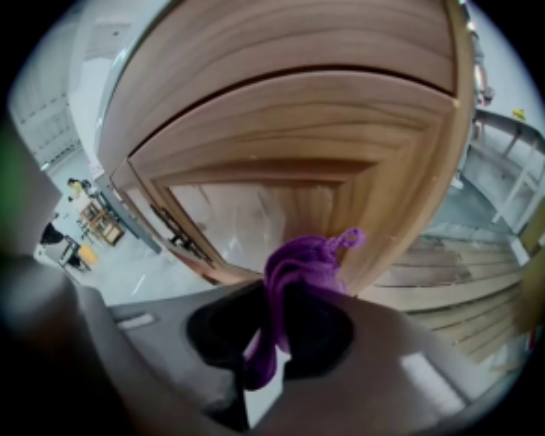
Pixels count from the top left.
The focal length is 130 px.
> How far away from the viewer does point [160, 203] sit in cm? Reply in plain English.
It's about 15.1 centimetres away.
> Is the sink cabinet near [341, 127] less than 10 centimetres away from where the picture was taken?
Yes
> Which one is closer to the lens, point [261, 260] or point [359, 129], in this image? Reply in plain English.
Point [359, 129], I think.
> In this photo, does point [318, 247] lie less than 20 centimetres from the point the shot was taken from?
Yes
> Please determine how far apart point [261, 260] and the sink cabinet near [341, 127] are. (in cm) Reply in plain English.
Around 17.2 centimetres, point to point.
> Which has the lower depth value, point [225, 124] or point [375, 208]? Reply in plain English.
Looks like point [225, 124].
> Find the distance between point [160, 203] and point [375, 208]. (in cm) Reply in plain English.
My estimate is 25.2 centimetres.
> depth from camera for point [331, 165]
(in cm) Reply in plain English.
8.2 centimetres, roughly.
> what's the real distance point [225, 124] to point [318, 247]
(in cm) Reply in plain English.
About 11.2 centimetres, straight-line.
